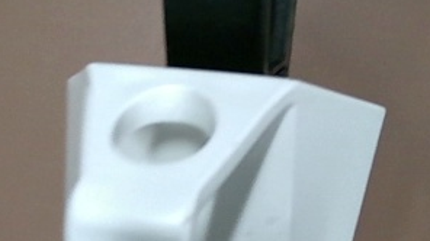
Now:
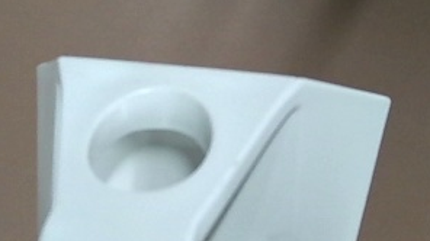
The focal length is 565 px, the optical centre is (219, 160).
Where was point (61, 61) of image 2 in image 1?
moved
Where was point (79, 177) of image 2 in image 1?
moved
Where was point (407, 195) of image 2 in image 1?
out of view
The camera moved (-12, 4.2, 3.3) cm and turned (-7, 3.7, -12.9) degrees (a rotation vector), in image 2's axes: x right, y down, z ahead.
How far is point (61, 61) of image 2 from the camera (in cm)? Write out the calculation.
Same point in image 1: it moved, so can't triangulate
Estimated depth ≈ 11.8 cm
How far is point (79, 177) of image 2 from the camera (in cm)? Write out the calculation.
Same point in image 1: it moved, so can't triangulate
Estimated depth ≈ 10.1 cm
